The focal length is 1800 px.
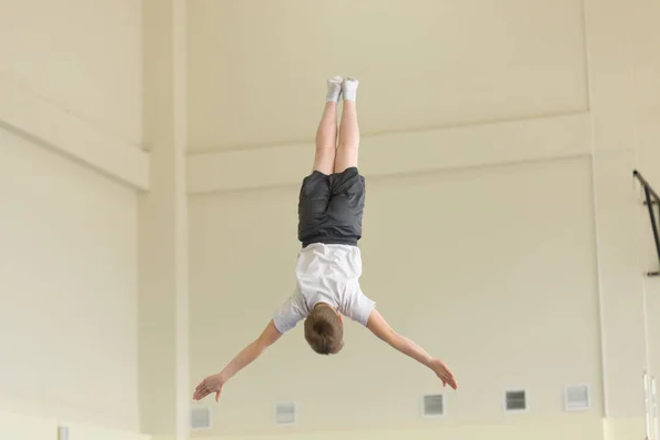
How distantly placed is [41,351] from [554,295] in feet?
14.0

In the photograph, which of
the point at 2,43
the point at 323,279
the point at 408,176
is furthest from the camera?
the point at 408,176

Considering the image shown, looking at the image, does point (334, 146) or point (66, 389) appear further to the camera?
point (66, 389)

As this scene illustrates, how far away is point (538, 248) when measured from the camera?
1528 centimetres

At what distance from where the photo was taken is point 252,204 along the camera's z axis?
16591mm

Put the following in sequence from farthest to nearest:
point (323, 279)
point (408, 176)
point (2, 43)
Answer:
point (408, 176) > point (2, 43) > point (323, 279)

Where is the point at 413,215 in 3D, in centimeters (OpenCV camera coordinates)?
(73, -4, 1585)

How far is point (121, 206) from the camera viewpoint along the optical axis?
16.3 meters

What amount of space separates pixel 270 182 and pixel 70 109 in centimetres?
219

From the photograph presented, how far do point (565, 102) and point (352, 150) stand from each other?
539 centimetres

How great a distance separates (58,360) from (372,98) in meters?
3.96

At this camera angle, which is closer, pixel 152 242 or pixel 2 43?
pixel 2 43

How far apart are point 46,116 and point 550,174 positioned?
4326 mm

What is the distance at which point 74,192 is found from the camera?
49.4ft

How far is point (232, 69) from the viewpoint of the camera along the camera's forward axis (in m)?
17.1

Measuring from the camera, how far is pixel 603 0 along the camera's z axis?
50.8ft

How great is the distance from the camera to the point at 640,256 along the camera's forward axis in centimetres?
1494

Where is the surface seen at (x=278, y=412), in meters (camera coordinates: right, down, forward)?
(-0.45, 1.70, 15.92)

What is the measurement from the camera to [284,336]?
16107 millimetres

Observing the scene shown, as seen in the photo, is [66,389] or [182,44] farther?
[182,44]

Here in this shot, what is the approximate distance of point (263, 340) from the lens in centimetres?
996

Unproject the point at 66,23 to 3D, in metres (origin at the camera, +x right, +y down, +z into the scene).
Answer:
(-2.21, -1.65, 15.14)

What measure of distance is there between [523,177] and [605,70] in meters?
1.15
